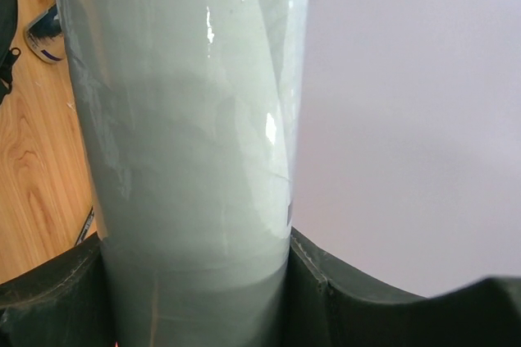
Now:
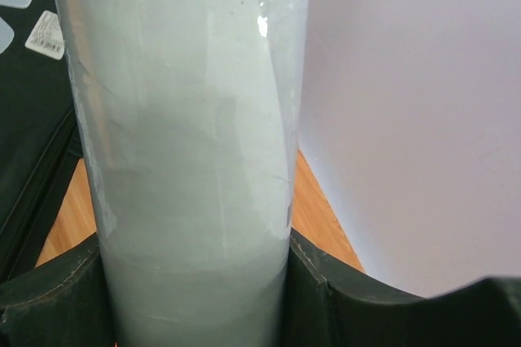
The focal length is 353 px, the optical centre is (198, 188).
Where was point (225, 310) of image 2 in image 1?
moved
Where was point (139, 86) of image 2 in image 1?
moved
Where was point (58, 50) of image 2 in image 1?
out of view
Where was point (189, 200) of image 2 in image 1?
moved
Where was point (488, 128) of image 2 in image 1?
[333, 185]
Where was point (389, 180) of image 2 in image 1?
hidden
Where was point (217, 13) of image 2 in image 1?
moved
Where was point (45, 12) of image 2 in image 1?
out of view
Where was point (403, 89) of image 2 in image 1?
hidden
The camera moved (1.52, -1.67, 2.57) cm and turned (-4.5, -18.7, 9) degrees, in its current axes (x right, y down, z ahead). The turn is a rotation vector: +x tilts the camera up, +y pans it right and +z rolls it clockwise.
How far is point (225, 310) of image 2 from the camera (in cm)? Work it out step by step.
Match in image 1: it moved, so can't triangulate
Depth by eye ≈ 8.9 cm
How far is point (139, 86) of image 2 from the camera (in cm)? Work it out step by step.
Match in image 1: it moved, so can't triangulate
Depth by eye ≈ 6.8 cm
